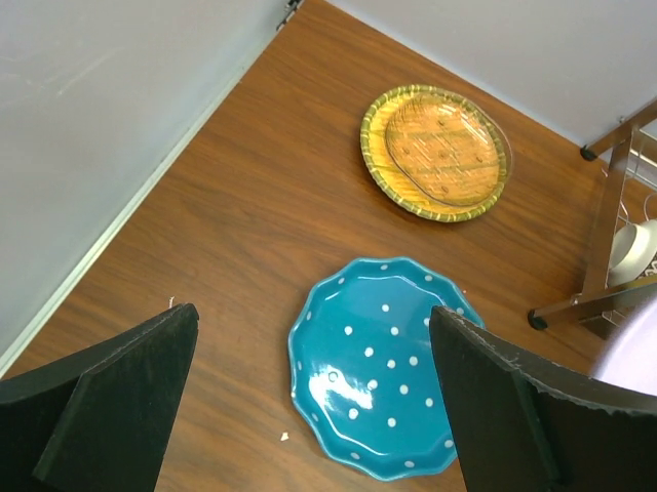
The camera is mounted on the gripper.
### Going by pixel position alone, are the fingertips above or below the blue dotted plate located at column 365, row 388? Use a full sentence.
The fingertips appear above the blue dotted plate located at column 365, row 388 in the 2D image.

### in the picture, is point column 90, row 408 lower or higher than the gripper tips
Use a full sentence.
Point column 90, row 408 is lower in the picture.

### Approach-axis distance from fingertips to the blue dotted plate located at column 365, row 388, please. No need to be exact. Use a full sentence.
Projected onto the approach axis, the distance from the fingertips to the blue dotted plate located at column 365, row 388 comes to 0.07m.

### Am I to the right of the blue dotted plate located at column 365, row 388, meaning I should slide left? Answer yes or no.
No

